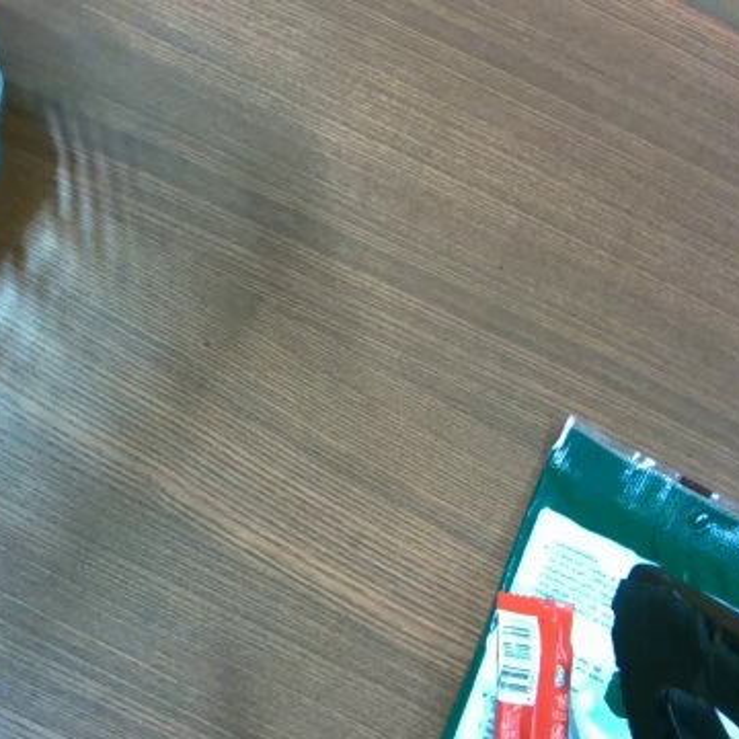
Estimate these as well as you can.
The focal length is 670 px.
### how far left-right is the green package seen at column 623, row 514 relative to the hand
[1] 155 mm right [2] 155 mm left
[1]

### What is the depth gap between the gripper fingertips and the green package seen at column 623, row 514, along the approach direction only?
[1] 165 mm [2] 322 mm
[1]

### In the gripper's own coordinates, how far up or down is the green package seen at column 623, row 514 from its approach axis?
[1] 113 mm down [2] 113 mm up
[1]

